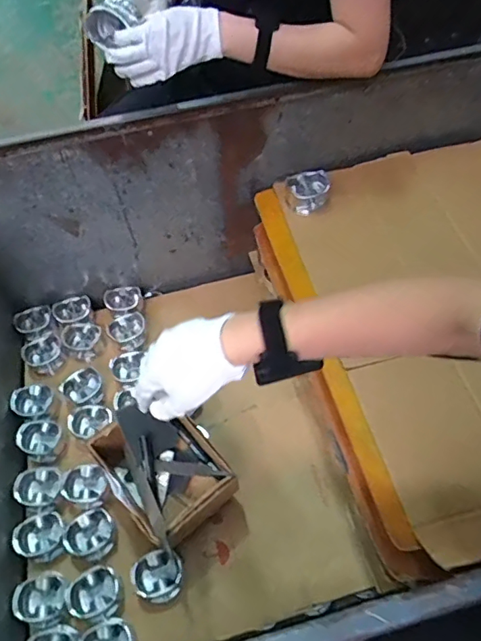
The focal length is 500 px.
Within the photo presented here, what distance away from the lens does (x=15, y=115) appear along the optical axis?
5.746ft

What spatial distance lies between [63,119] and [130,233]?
2.990 feet

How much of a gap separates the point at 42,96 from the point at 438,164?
58.74 inches

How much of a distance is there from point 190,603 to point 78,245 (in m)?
0.65

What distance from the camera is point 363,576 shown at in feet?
2.52

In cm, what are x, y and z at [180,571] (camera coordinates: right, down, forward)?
(-9.4, 39.1, 78.3)

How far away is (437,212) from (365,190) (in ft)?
0.42

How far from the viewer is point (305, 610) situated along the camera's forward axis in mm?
770

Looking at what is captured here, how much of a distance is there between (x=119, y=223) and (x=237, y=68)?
13.20 inches

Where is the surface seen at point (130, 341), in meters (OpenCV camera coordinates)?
(-0.218, 0.042, 1.001)

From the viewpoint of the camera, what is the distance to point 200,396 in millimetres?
480

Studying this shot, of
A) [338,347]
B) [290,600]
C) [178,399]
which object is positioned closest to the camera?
[338,347]

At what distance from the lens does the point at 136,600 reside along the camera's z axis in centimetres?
76.0

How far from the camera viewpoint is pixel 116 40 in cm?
73.0

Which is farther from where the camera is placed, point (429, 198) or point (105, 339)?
point (105, 339)

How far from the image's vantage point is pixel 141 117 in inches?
30.73

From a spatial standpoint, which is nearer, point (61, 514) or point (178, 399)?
point (178, 399)

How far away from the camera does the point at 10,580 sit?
75.8 cm

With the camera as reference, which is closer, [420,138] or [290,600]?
[290,600]

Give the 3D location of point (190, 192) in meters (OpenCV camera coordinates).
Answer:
(-0.090, -0.232, 0.912)

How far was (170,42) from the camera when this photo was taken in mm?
712

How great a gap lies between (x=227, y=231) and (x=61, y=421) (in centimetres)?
48.0

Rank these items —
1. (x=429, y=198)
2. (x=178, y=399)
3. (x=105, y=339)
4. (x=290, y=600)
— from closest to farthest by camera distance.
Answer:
(x=178, y=399), (x=290, y=600), (x=429, y=198), (x=105, y=339)
